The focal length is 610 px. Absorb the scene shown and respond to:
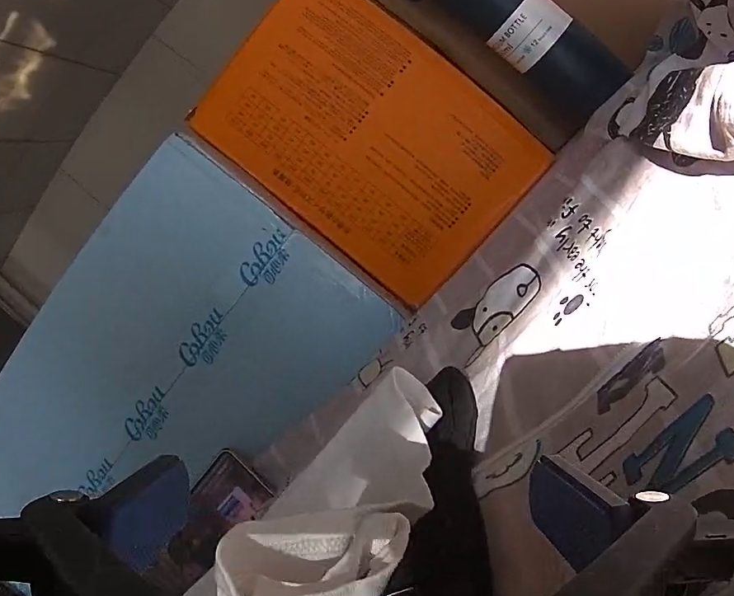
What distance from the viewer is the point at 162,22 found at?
151.90 inches

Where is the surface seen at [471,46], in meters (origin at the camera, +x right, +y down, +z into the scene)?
(0.093, -0.222, 0.509)

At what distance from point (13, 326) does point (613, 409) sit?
185.87 inches

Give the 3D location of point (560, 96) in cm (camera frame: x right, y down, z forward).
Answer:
(15.3, -16.0, 45.5)

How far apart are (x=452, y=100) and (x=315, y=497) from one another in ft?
1.216

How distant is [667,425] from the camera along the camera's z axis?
164mm

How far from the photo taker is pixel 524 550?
0.180m

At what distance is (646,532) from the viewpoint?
77 millimetres

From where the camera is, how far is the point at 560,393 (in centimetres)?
23.8

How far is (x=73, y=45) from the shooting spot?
3.100 m

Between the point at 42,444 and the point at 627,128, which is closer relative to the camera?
the point at 627,128

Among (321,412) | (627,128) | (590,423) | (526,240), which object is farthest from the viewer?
(321,412)

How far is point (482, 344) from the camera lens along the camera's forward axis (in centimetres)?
34.7

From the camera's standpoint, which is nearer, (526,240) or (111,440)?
(526,240)

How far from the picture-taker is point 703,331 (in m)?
0.177

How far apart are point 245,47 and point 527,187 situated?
286mm

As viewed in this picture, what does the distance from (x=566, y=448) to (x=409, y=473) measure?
0.278 ft

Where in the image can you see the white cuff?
(310, 576)
